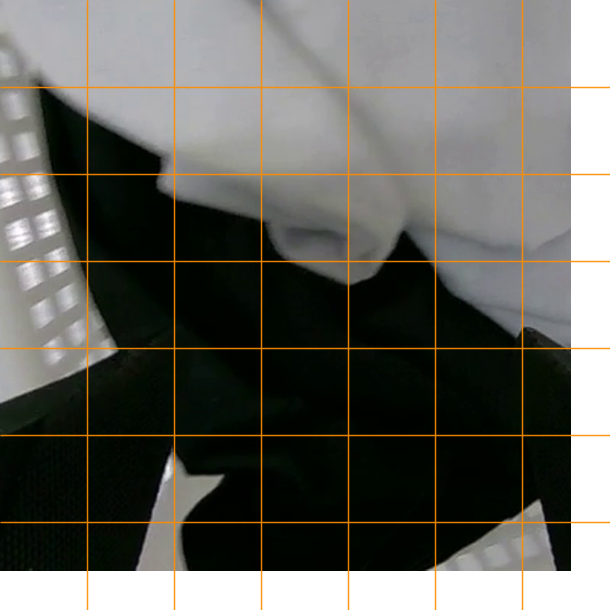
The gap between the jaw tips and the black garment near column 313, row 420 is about 8.0 cm.
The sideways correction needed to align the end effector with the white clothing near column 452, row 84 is 2.7 cm to the right.
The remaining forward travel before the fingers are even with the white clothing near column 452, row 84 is 6.5 cm.
